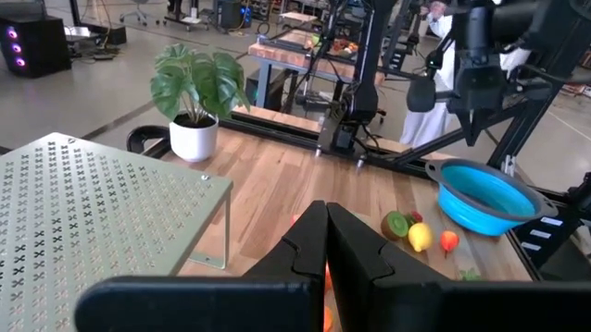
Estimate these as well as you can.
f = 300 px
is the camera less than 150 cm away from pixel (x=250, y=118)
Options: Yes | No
Yes
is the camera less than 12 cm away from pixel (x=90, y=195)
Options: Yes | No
No
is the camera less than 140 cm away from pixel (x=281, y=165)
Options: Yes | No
Yes
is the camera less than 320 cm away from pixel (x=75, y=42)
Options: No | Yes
No
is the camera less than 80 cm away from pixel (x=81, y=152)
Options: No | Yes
Yes
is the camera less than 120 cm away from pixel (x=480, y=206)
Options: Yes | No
Yes
